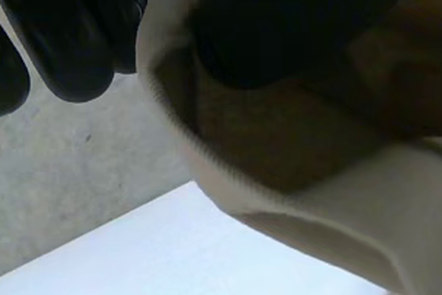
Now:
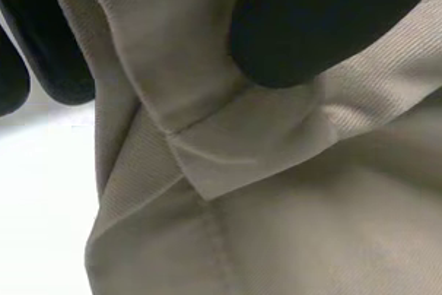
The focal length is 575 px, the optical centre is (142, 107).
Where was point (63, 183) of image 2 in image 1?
[231, 239]
